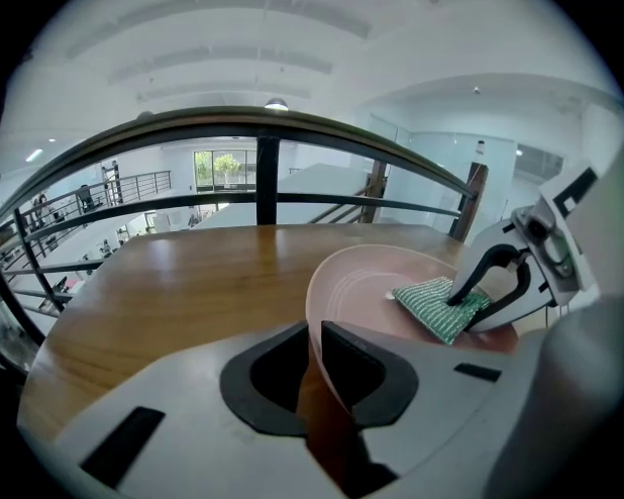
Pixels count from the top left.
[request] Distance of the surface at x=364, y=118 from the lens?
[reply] around 2.62 metres
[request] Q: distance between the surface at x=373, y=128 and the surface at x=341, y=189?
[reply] around 2.54 metres
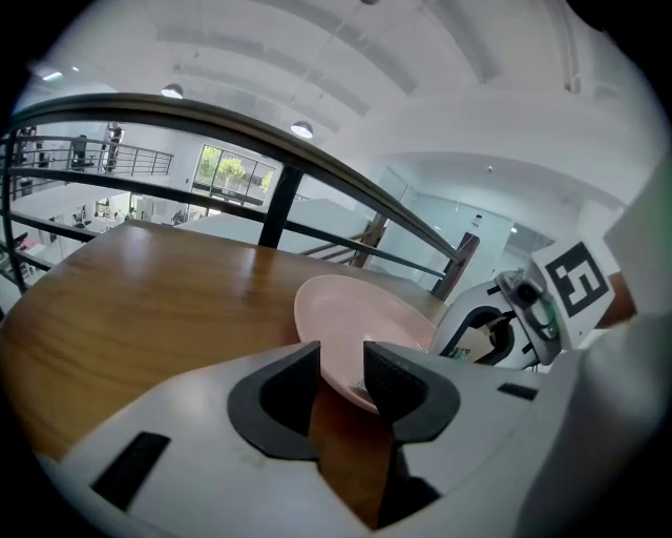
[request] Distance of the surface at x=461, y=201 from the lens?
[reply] around 3.16 metres
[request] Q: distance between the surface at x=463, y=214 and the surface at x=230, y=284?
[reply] around 4.52 metres
